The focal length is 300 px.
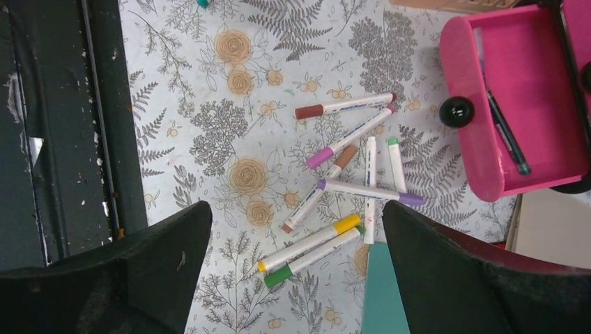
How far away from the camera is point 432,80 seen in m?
0.38

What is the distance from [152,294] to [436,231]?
92mm

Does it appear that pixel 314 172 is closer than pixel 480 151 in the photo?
No

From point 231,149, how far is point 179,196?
0.07 metres

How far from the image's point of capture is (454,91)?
11.93 inches

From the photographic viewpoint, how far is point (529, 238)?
0.36m

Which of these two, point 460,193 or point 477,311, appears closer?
point 477,311

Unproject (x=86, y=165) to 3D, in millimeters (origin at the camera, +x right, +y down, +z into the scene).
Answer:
(-214, -5, 302)

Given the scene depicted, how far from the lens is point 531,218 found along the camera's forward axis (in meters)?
0.37

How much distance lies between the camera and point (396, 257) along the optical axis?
0.13 m

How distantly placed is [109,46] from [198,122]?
12.3 cm

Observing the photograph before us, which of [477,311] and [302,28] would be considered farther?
[302,28]

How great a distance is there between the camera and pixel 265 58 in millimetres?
342

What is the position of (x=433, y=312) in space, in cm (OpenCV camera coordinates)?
(4.3, 4.5, 9.4)

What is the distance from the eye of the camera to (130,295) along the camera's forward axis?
0.08 m

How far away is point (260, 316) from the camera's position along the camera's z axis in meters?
0.32

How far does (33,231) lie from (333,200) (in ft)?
0.99

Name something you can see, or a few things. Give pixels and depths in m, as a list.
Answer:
- dark pen (508, 132): 0.300 m
- pink drawer (488, 161): 0.275 m
